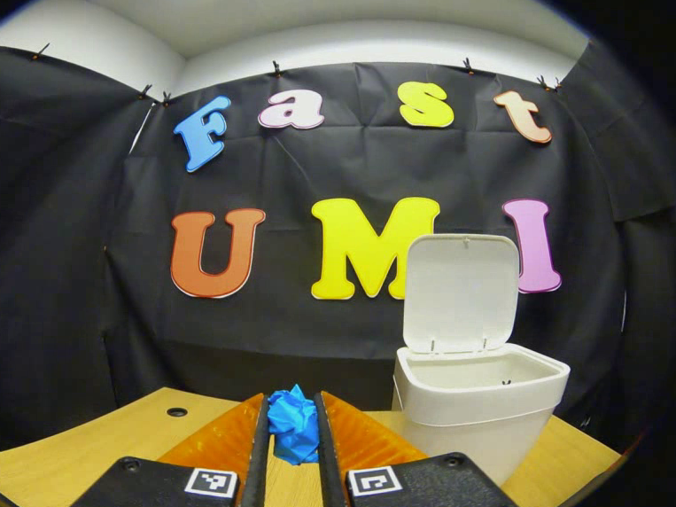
**Question:** Depth estimate for the open bin at (481,396), please. Answer in centimetres. Round it.
**Answer:** 19 cm

**Question:** Depth estimate for the blue crumpled paper at (293,423), please. Answer in centimetres. Round it.
**Answer:** 11 cm

**Question:** Depth estimate for the point at (153,456), please. Answer in centimetres. Round it.
**Answer:** 29 cm

**Question:** Depth estimate for the desk at (104,450), please. Answer in centimetres. Round it.
**Answer:** 24 cm

**Question:** Depth estimate for the point at (364,197), please. Answer in centimetres. Round it.
**Answer:** 74 cm

**Question:** Depth estimate for the point at (420,298), please. Answer in centimetres. Round it.
**Answer:** 39 cm

